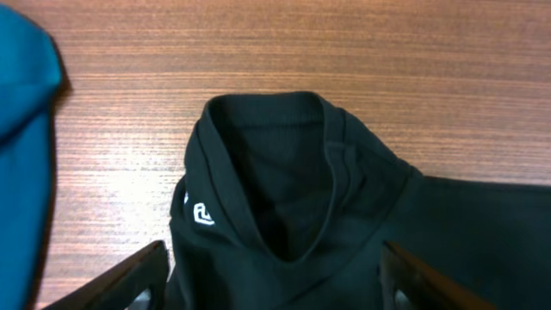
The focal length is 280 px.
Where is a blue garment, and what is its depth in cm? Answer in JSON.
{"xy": [29, 63], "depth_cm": 19.2}
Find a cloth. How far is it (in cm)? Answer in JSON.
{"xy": [297, 192], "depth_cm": 17.7}
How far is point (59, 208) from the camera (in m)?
0.18
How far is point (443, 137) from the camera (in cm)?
18.9
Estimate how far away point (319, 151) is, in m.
0.18
